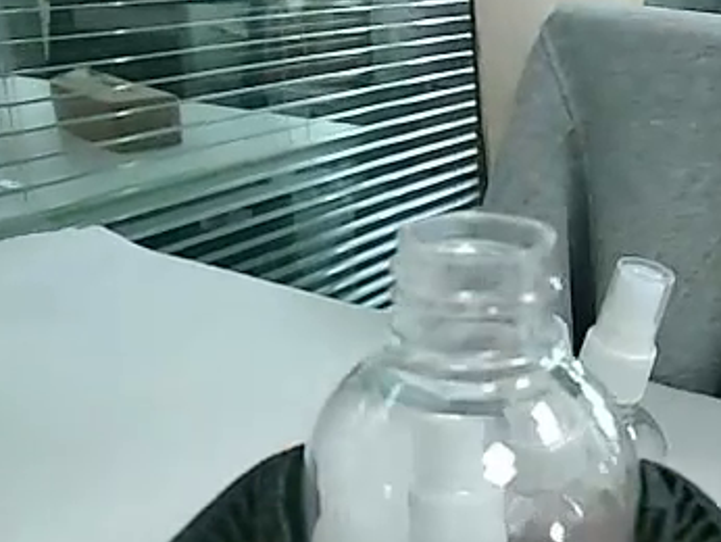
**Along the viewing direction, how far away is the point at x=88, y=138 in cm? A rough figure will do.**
88

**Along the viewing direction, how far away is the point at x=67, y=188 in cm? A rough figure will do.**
87

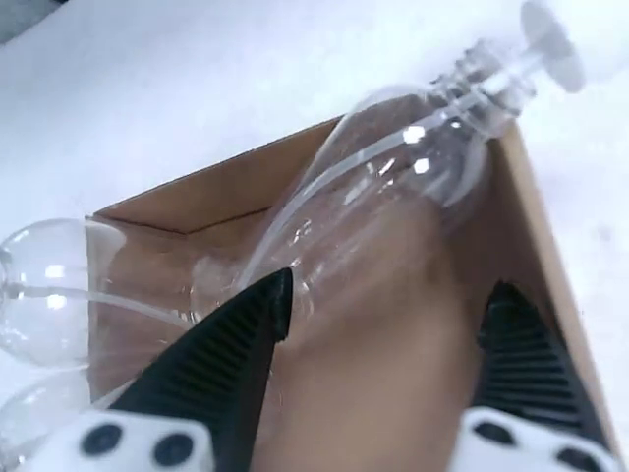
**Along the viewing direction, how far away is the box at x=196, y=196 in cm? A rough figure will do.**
18

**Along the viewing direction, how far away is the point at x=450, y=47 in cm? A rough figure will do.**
18

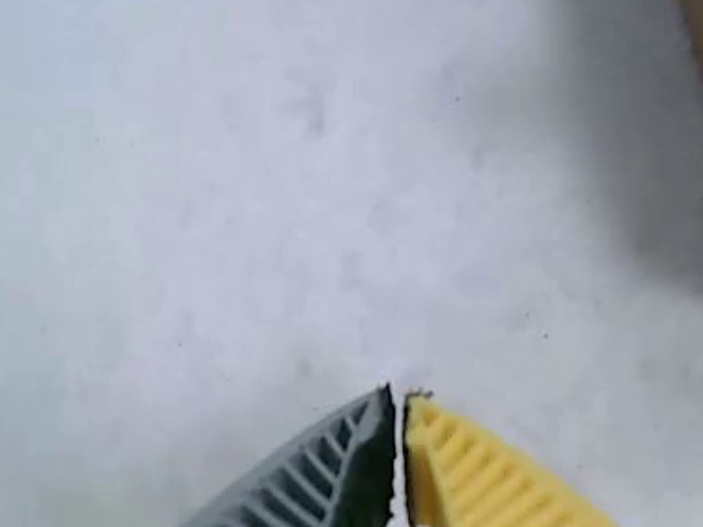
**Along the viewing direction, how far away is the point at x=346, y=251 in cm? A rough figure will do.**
23

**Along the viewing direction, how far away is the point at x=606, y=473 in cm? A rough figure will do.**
18

